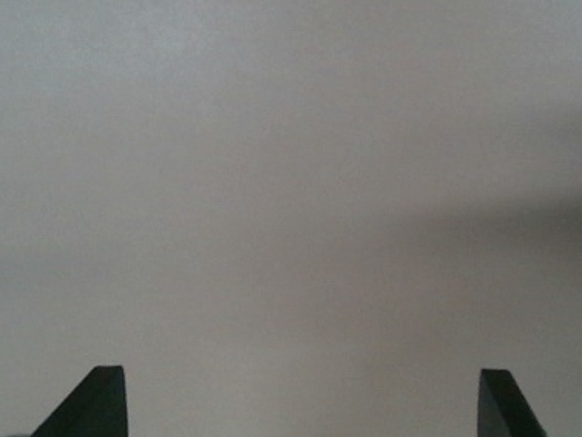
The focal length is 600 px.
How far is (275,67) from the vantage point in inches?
21.38

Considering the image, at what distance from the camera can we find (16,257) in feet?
2.025

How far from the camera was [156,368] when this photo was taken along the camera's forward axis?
2.072ft

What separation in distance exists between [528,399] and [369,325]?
18.0 centimetres

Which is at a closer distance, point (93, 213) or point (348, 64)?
point (348, 64)

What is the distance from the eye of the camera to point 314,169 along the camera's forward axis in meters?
0.562

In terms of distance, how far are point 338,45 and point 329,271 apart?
214 millimetres

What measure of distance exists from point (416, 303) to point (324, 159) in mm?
167

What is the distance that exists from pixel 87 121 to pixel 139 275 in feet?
0.517

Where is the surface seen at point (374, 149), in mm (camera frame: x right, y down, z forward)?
(78, -65, 552)

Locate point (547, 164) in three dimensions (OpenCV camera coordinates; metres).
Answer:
(0.239, -0.050, 0.539)

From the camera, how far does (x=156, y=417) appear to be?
646 mm

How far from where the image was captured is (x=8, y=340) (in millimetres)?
641

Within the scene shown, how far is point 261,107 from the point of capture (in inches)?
21.78

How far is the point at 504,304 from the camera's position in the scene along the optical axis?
1.891ft

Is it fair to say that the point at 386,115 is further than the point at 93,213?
No

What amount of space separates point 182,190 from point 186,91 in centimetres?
9.4

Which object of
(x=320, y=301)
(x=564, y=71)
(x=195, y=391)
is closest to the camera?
(x=564, y=71)

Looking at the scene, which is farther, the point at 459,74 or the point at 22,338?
the point at 22,338

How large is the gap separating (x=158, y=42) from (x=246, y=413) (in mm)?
378

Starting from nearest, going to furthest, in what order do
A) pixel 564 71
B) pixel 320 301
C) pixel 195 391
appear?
1. pixel 564 71
2. pixel 320 301
3. pixel 195 391

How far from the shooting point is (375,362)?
60.5 cm

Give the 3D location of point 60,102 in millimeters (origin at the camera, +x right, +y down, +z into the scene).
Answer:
(-215, -109, 573)
